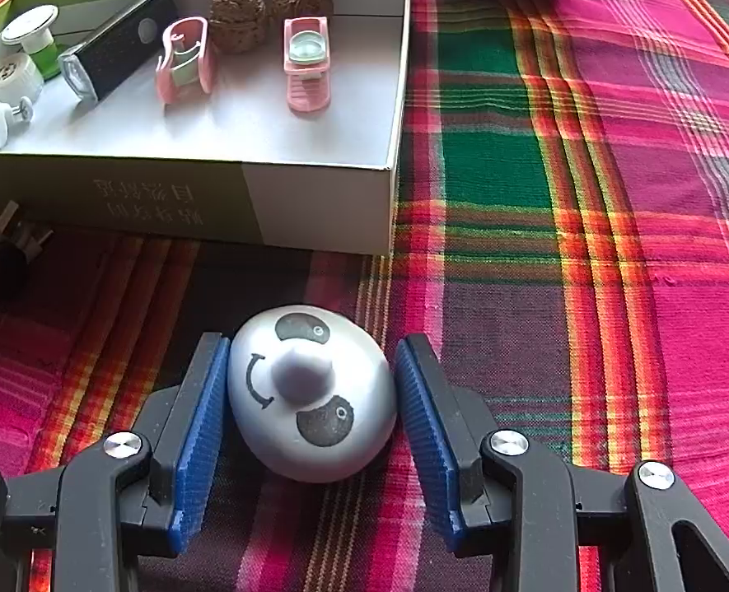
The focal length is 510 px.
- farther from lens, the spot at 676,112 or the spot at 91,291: the spot at 676,112
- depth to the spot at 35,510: 6.5 centimetres
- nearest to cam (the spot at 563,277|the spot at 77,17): the spot at 563,277
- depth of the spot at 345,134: 17.6 centimetres
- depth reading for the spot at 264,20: 19.5 centimetres
